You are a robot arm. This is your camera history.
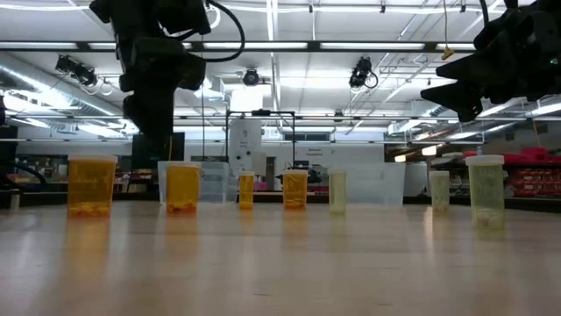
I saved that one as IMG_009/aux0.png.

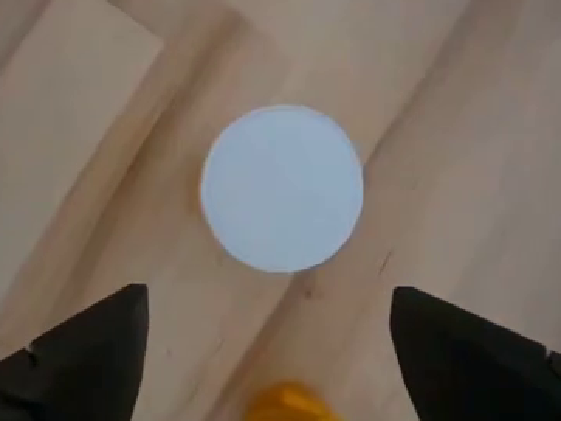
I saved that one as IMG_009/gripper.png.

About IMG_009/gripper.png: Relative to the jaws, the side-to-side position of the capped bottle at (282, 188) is 0.4 cm to the right.
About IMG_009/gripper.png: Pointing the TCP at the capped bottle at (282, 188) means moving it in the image up.
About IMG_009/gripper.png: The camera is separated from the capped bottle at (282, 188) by 13.2 cm.
